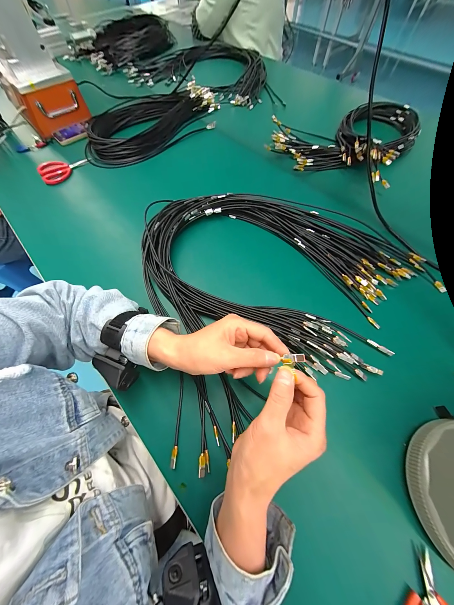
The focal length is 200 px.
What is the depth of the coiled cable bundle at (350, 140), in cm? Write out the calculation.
Edges: (272, 116), (418, 135)
Physical size ≈ 43.6 cm
Size in the image = √((418 − 272)² + (135 − 116)²) = 147 px
Distance = focal length × physical size / size in the image = 200 × 43.6 / 147 = 59.3 cm
